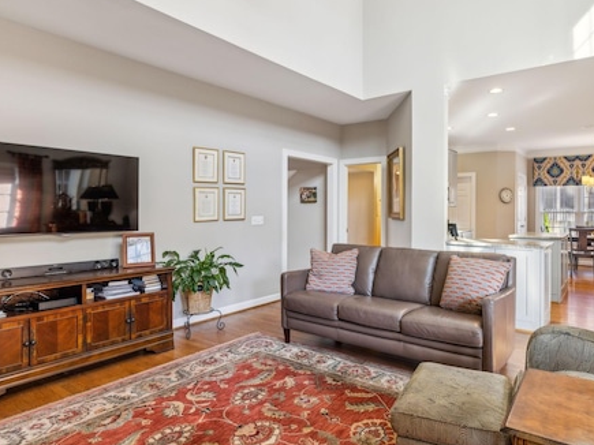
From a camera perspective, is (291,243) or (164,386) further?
(291,243)

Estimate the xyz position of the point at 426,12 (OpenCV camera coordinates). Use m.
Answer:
(1.41, -2.26, 4.15)

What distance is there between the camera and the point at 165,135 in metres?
4.21

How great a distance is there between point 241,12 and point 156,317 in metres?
2.71

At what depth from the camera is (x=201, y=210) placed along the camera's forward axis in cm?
452

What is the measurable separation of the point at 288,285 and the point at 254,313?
1.29 metres

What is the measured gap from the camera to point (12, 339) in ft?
9.25

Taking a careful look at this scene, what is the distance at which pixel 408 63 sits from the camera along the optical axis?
4.33 metres

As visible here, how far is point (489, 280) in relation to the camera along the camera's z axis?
2.87 m

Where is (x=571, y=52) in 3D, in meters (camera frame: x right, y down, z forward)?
(2.44, -1.51, 3.27)

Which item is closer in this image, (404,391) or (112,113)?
(404,391)

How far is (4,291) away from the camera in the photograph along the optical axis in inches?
108

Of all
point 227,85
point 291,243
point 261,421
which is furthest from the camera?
point 291,243

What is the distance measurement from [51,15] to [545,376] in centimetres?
381

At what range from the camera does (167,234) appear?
4232 mm

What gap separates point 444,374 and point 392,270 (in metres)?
1.69

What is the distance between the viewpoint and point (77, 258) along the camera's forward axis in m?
3.63

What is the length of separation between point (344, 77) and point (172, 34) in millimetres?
1964

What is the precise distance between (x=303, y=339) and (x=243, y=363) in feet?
2.51

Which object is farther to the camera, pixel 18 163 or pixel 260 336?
pixel 260 336

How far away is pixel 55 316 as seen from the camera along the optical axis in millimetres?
3006

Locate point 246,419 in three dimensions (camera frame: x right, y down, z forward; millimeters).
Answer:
(-281, 1148, 2379)

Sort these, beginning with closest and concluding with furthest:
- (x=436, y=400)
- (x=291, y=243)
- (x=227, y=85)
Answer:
(x=436, y=400), (x=227, y=85), (x=291, y=243)
